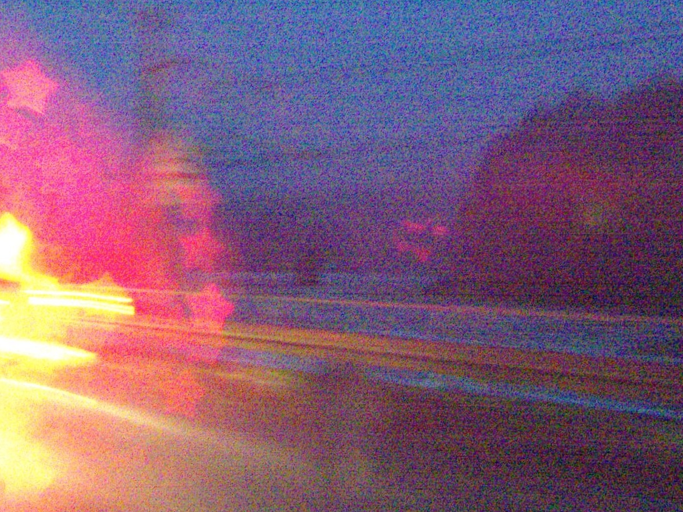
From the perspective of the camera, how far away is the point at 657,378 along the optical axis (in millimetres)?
22085

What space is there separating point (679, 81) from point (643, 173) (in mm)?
6262

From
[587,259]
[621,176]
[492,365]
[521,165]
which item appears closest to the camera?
[492,365]

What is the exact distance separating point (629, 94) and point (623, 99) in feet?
1.79

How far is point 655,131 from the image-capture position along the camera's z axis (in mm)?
47505

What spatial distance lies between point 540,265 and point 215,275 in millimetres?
57807

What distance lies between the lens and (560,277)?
61948 millimetres

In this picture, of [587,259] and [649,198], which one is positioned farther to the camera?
[587,259]

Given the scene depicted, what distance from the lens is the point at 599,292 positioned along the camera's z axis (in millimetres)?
55603

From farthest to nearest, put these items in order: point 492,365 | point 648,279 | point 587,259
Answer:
1. point 587,259
2. point 648,279
3. point 492,365

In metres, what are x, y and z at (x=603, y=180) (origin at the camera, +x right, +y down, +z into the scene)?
(18.75, -5.44, 52.53)

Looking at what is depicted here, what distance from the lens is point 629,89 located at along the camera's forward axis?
51.1 meters

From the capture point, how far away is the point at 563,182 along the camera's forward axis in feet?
191

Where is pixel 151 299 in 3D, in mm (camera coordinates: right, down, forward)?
(-1471, 331, 5006)

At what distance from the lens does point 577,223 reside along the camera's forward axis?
5389 cm

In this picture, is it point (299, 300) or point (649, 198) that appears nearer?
point (299, 300)

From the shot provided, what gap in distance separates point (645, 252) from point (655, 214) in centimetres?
288

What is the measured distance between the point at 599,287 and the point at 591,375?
117 ft

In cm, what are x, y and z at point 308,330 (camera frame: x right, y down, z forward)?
(-36, 76, 708)

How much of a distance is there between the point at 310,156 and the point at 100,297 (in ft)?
32.3

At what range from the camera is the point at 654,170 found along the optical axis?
45.6m

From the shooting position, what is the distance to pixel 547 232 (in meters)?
55.0

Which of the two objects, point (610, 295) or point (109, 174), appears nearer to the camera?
point (109, 174)
